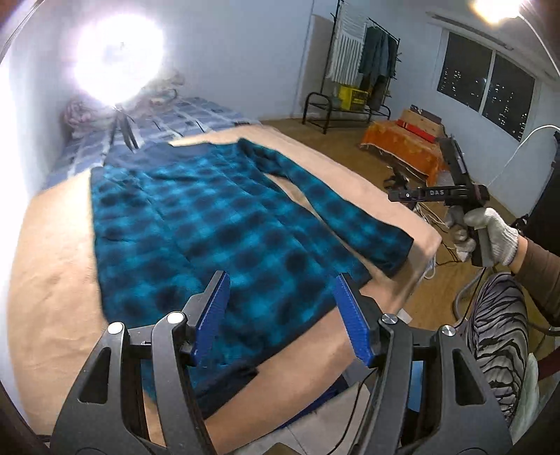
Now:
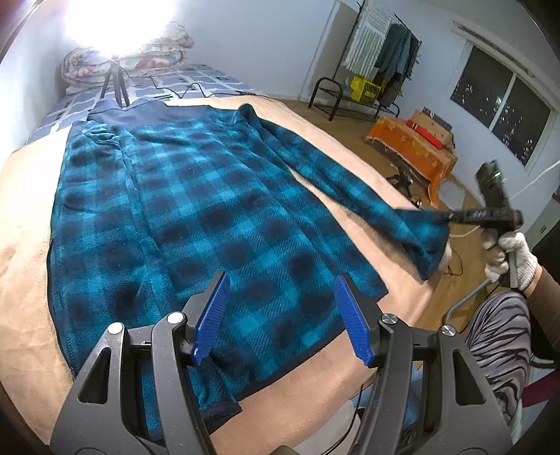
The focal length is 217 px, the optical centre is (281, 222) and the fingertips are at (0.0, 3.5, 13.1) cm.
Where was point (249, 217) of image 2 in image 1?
[253, 232]
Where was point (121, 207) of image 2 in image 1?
[155, 235]
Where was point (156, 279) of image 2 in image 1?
[190, 282]
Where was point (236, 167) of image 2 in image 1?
[240, 195]
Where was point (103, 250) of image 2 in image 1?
[145, 266]
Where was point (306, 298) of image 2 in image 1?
[302, 285]
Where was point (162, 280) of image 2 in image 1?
[195, 281]
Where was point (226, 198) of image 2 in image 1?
[235, 220]
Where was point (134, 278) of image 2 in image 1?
[173, 283]
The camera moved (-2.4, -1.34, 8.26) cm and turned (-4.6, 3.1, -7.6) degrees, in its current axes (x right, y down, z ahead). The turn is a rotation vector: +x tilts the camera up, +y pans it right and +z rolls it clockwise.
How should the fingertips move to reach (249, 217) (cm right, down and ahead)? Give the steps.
In image 1: (253, 232)
Lens distortion: small
Without the rotation = (253, 232) rotated by (4.6, -3.1, 7.6) degrees = (241, 210)
Parallax in x = 241 − 249 = -8 px, too small to triangulate
Depth by eye ≈ 26.8 cm
Right of the camera = (x − centre x) × depth ÷ focal length = (249 − 281) × 26.8 ÷ 217 = -4.0 cm
Down from the camera = (y − centre y) × depth ÷ focal length = (217 − 222) × 26.8 ÷ 217 = -0.6 cm
From the fingertips = (right, down, depth) − fingertips = (-4.0, -0.6, 26.8) − (0.0, 3.5, 13.1) = (-4.0, -4.1, 13.7) cm
Between the fingers? no
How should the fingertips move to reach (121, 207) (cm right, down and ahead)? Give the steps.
In image 1: (155, 235)
Lens distortion: too large to triangulate
Depth by eye ≈ 20.5 cm
Right of the camera ≈ -18.8 cm
Down from the camera ≈ -1.8 cm
From the fingertips = (right, down, depth) − fingertips = (-18.8, -1.8, 20.5) − (0.0, 3.5, 13.1) = (-18.8, -5.3, 7.4) cm
Between the fingers? no
